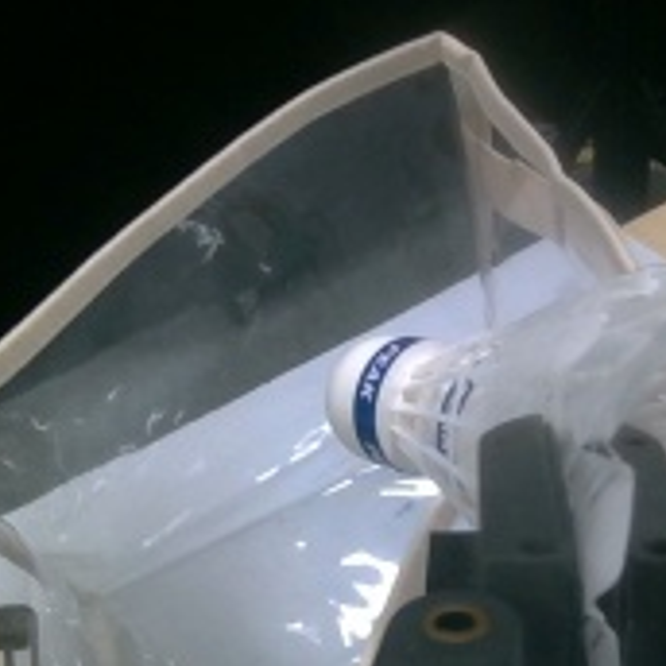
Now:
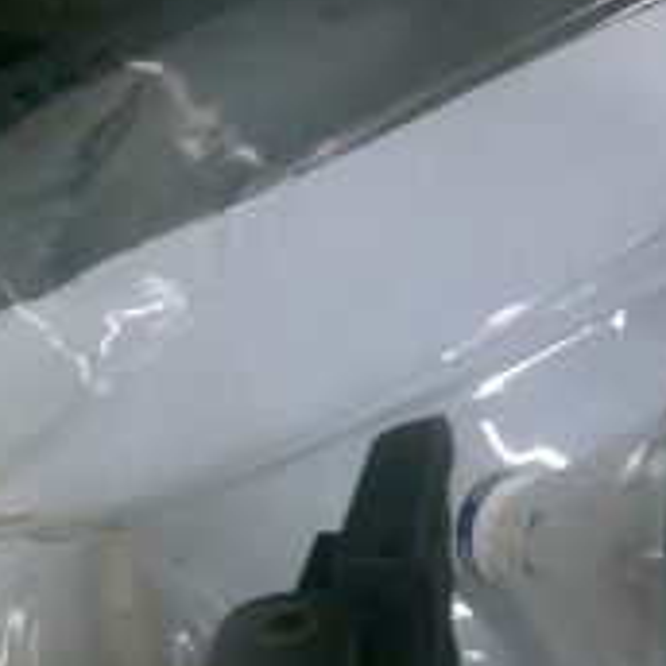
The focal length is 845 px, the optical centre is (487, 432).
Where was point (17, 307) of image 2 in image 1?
[30, 504]
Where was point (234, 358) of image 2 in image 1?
[156, 514]
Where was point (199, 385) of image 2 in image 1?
[137, 529]
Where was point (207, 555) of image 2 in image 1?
[142, 608]
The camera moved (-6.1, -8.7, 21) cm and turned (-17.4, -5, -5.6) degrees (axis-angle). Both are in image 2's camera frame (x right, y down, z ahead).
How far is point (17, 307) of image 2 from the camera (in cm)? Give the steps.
In image 1: (30, 504)
Lens distortion: small
Corrected for the turn = (30, 504) rotated by (17.4, 5, 5.6) degrees = (118, 205)
Parallax in y = 205 - 307 = -102 px
Pixels from centre = 205 - 432 = -227 px
Depth = (focal length × move down - pixels from centre × move ahead) / parallax = (845 × (-8.7) - (-227) × 21) / (-102) = (-7351.5 - (-4767)) / (-102) = -2584.5 / (-102) = 25.3 cm
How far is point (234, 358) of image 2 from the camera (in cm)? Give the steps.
In image 1: (156, 514)
Lens distortion: small
Corrected for the turn = (156, 514) rotated by (17.4, 5, 5.6) degrees = (239, 227)
Parallax in y = 227 - 358 = -131 px
Pixels from centre = 227 - 432 = -205 px
Depth = (focal length × move down - pixels from centre × move ahead) / parallax = (845 × (-8.7) - (-205) × 21) / (-131) = (-7351.5 - (-4305)) / (-131) = -3046.5 / (-131) = 23.3 cm
